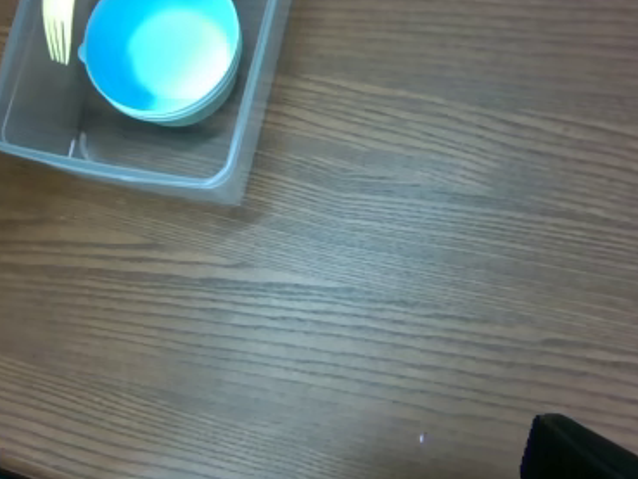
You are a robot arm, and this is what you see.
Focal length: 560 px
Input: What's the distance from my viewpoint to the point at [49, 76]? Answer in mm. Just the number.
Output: 431
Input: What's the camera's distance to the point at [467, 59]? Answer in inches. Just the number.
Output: 18.1
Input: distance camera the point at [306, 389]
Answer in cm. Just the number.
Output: 41.8
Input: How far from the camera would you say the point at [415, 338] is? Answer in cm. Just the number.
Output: 42.1
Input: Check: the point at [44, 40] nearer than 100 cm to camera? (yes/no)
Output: yes
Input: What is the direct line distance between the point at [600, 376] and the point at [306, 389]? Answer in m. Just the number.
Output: 0.203
